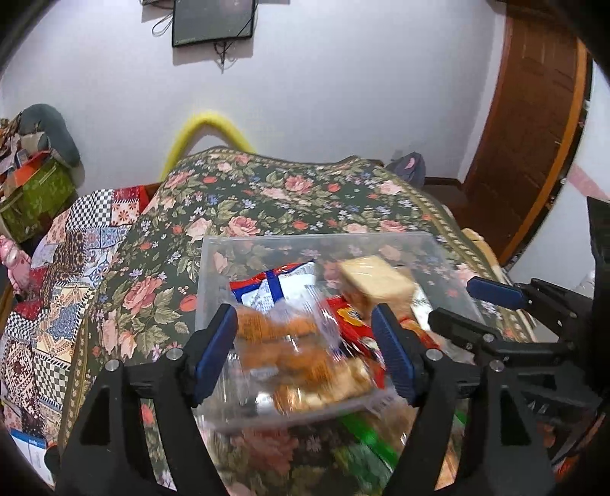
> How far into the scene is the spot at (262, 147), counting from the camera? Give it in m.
1.268
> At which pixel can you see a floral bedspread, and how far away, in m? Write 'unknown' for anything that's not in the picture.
(266, 190), 0.450 m
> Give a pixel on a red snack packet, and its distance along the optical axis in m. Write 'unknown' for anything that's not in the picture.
(351, 324), 0.205 m
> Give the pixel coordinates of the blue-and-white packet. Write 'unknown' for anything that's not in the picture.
(278, 286)
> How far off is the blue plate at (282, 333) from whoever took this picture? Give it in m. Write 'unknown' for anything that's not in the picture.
unknown
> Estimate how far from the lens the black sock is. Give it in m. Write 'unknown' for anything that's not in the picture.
unknown
